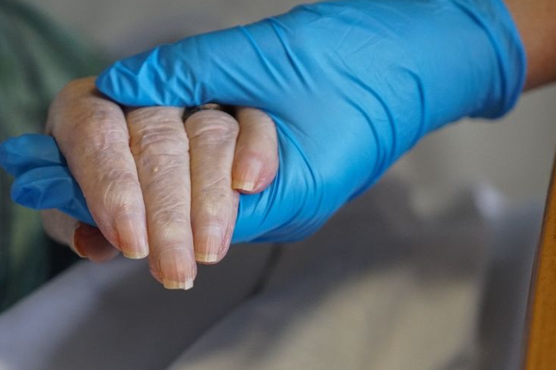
distance from camera to the blue nitrile glove at (336,88)? I need it in meters. Answer: 0.469
Estimate, in the real 3D scene, the distance from point (251,168) to the blue nitrile glove at (336,88). I need it in meters. Answer: 0.063
depth of point (251,168)
I need it in meters. Answer: 0.425
